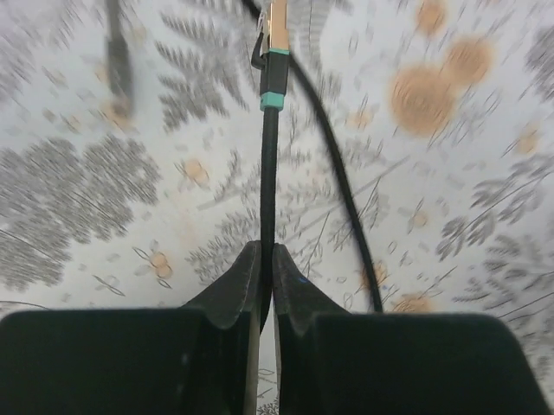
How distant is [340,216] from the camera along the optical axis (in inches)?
8.55

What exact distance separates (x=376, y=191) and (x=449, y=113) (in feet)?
0.232

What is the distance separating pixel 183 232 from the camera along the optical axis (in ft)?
0.693

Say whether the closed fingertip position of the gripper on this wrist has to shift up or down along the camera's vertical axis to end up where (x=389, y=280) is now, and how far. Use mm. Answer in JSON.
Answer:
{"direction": "down", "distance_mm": 28}

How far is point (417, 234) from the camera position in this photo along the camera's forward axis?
0.221 meters

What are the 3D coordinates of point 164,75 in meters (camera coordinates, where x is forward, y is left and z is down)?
(0.208, 0.065, -0.083)

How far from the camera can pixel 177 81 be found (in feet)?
0.684

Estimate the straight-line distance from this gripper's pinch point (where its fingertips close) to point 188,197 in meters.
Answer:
0.083

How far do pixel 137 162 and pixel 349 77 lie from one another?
14.4 centimetres

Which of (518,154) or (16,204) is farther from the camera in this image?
(518,154)

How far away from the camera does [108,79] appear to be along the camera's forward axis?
0.674 feet

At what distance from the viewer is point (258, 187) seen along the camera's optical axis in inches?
8.40

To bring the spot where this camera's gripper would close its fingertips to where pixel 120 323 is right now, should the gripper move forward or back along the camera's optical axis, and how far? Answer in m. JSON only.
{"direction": "back", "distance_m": 0.116}

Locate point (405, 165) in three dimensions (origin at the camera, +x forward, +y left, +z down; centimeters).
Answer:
(22.0, -8.8, -2.9)

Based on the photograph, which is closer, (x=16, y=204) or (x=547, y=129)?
(x=16, y=204)

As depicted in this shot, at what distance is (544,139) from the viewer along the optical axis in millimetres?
225

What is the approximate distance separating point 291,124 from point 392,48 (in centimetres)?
8.3

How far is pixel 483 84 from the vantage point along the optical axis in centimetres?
22.2

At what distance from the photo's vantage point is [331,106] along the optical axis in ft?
0.706

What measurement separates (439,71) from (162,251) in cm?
21.2

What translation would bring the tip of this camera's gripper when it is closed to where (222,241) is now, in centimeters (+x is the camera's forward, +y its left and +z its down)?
(6.4, 2.8, 0.1)

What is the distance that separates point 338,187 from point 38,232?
0.188 m

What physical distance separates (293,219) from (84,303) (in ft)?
0.461

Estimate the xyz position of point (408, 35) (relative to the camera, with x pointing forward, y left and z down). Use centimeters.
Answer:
(21.7, -8.9, -11.4)
